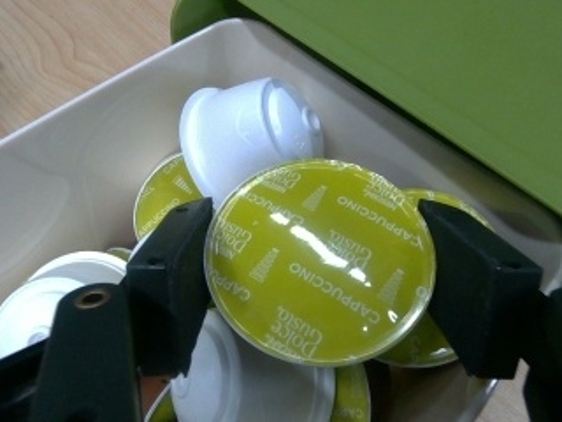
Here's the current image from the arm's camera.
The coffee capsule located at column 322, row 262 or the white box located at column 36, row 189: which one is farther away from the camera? the white box
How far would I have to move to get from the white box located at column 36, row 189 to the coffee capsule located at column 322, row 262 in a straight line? 10.2 centimeters
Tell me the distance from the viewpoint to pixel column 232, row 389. 10.0 centimeters
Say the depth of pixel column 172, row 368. 7.1 centimeters
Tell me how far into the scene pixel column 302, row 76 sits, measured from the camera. 13.1 centimeters
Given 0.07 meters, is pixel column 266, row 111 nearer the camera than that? no
